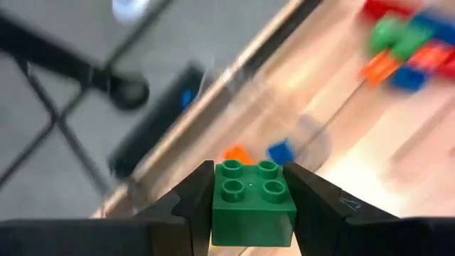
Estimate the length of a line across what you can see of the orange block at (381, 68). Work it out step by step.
Actual span ≈ 3.1 cm
Opposite edges: (373, 59), (388, 76)
Apparent span = sqrt((388 - 373)^2 + (76 - 59)^2) = 23 px
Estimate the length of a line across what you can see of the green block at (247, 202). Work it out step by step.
Actual span ≈ 3.0 cm
Opposite edges: (212, 202), (293, 204)
Apparent span = sqrt((293 - 212)^2 + (204 - 202)^2) = 81 px
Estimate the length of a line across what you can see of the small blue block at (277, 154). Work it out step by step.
Actual span ≈ 3.0 cm
Opposite edges: (270, 158), (291, 149)
Apparent span = sqrt((291 - 270)^2 + (158 - 149)^2) = 23 px
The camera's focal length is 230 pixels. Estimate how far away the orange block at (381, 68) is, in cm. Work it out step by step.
Distance from the camera = focal length * actual span / apparent span = 230 * 3.1 / 23 = 31.0 cm
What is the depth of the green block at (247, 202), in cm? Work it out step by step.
Distance from the camera = focal length * actual span / apparent span = 230 * 3.0 / 81 = 8.5 cm
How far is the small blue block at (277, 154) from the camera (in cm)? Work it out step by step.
Distance from the camera = focal length * actual span / apparent span = 230 * 3.0 / 23 = 30.0 cm
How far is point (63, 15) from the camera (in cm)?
168.5
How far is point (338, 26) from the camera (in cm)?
35.7
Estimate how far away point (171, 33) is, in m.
1.437
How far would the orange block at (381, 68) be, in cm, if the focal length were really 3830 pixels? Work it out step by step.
Distance from the camera = focal length * actual span / apparent span = 3830 * 3.1 / 23 = 516.2 cm
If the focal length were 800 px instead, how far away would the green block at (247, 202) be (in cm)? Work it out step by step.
Distance from the camera = focal length * actual span / apparent span = 800 * 3.0 / 81 = 29.6 cm
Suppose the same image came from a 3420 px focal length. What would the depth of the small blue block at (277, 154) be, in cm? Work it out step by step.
Distance from the camera = focal length * actual span / apparent span = 3420 * 3.0 / 23 = 446.1 cm
